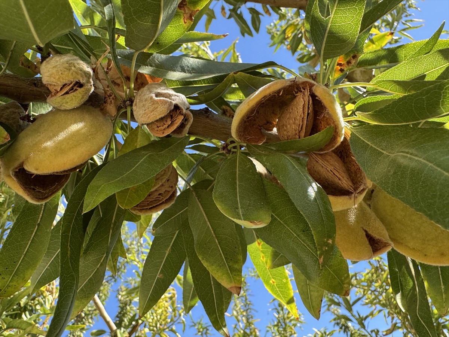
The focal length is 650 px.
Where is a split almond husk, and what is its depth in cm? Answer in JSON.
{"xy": [289, 112], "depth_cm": 26.5}
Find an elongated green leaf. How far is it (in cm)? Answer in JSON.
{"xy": [182, 65], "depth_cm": 29.1}
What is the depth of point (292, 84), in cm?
25.9
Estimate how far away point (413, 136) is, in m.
0.25
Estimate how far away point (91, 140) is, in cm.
26.0
